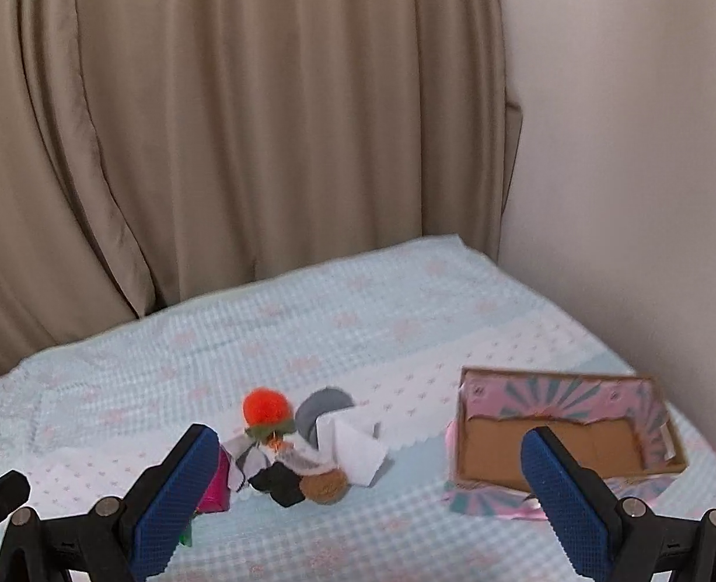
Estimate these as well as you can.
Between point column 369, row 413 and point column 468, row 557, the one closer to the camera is point column 468, row 557.
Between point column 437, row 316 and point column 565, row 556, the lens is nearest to point column 565, row 556.
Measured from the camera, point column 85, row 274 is 0.699 meters away.
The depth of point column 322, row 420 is 0.448 meters.
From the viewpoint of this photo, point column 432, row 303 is 0.755 meters away.
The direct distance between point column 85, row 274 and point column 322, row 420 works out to 0.713 meters.
